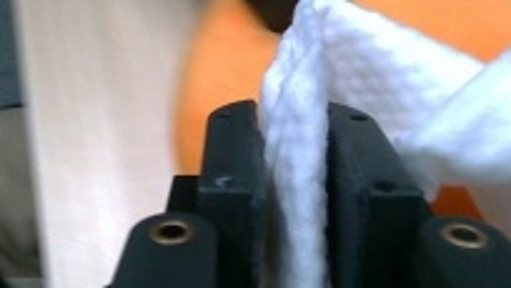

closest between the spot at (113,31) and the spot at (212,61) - the spot at (212,61)
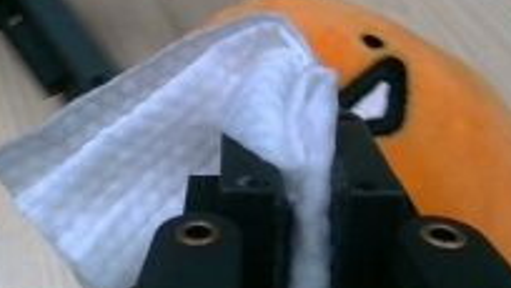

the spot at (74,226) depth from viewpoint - 0.106 m
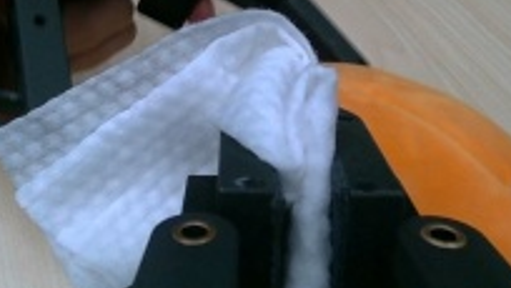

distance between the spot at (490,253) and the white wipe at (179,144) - 0.055 m
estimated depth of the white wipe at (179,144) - 0.100 m
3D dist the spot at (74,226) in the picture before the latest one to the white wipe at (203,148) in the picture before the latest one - 0.030 m
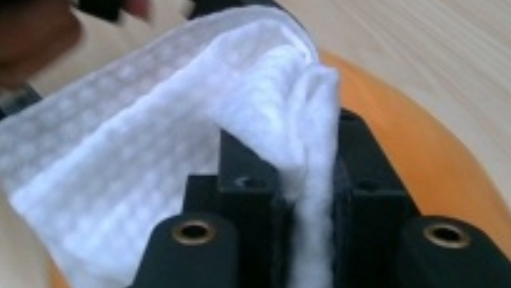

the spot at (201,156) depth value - 0.106 m
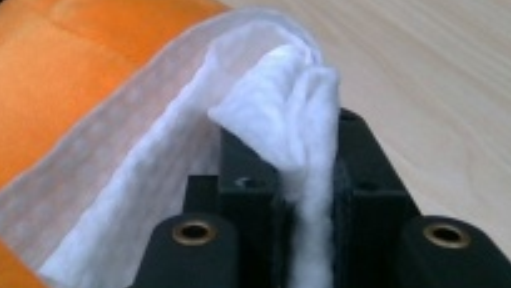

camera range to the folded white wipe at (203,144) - 0.105 m
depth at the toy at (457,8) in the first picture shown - 0.140 m
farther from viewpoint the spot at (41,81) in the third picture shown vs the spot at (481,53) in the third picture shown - the spot at (481,53) in the third picture shown
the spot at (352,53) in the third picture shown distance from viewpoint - 0.164 m
